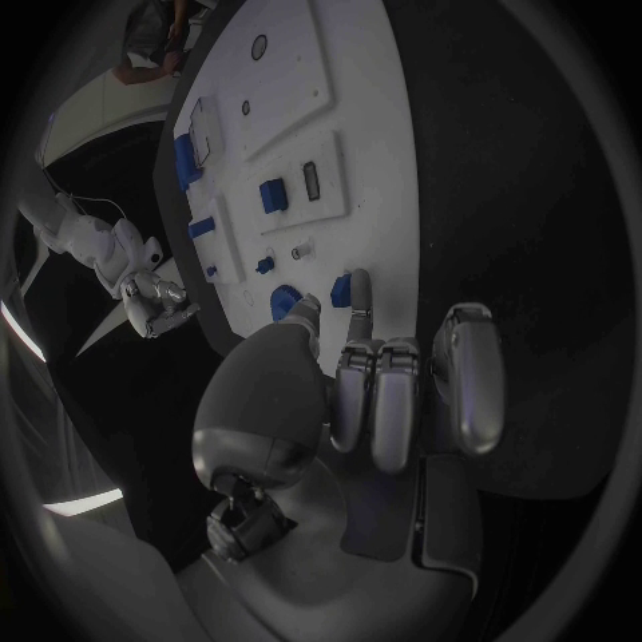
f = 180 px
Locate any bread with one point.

No bread in this image

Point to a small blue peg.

(343,288)

